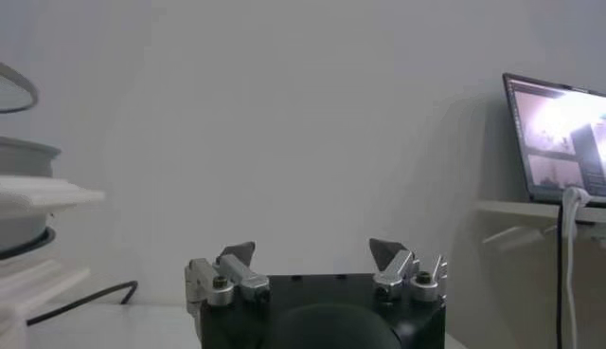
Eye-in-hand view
further back: point (401, 229) or point (50, 127) ... Point (401, 229)
nearest pick (point (454, 253), point (223, 77)) ... Point (223, 77)
range to point (457, 47) ... 65 cm
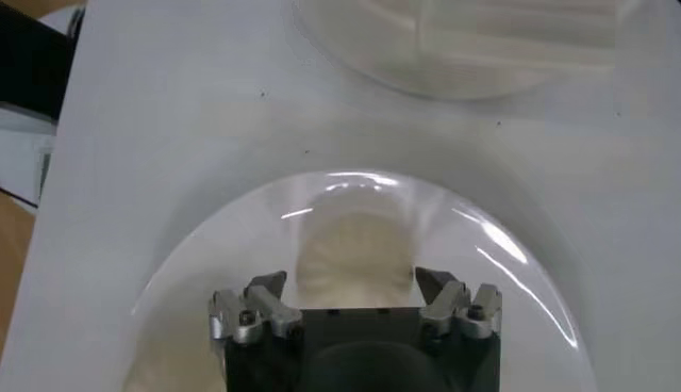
range to point (528, 252) ... 24 cm
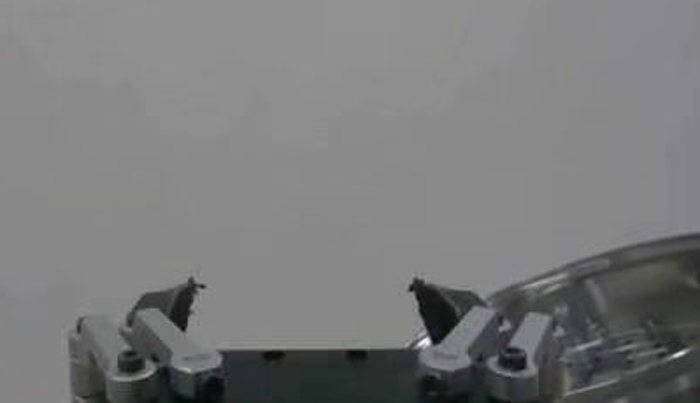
range to point (60, 342) ... 67 cm
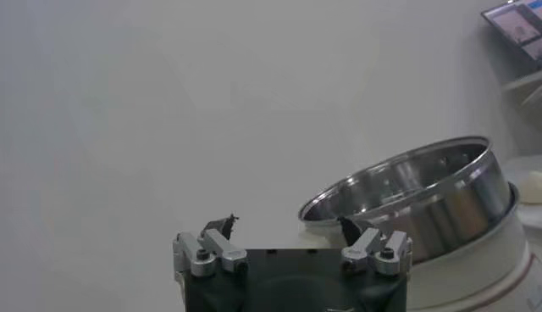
range to point (267, 142) ... 74 cm
